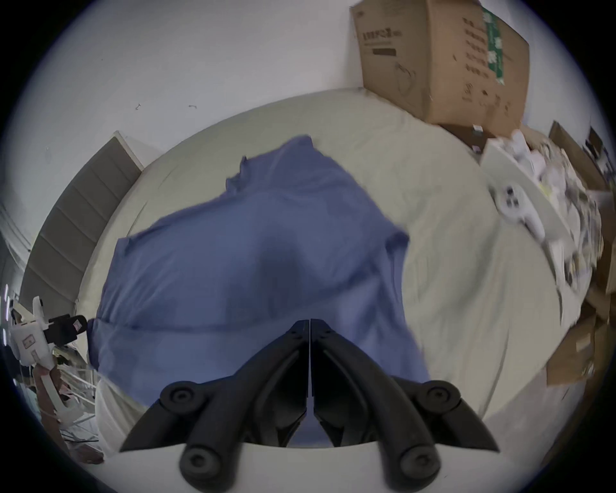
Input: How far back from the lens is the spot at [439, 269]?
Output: Somewhere near 177 millimetres.
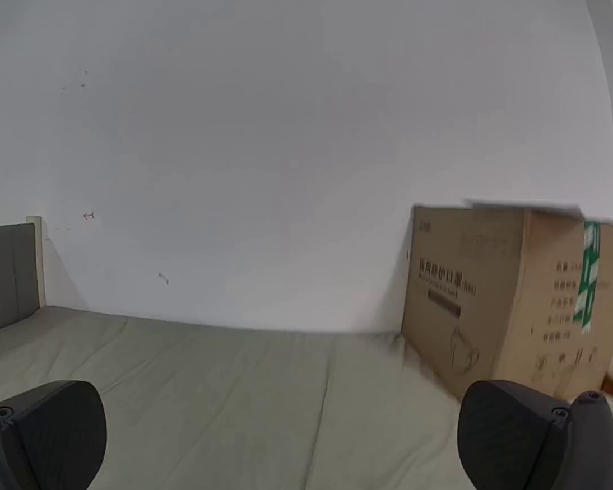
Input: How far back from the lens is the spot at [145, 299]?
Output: Somewhere near 1104 millimetres.
